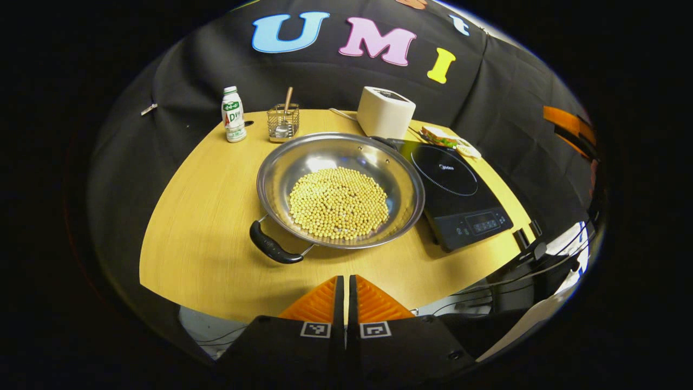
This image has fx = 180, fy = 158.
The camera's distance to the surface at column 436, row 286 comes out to 0.227 m.
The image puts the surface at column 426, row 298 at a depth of 0.212 m.
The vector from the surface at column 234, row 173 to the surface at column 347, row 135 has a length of 0.273 m.
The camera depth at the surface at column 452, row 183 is 0.345 m.
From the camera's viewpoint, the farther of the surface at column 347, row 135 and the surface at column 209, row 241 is the surface at column 347, row 135.
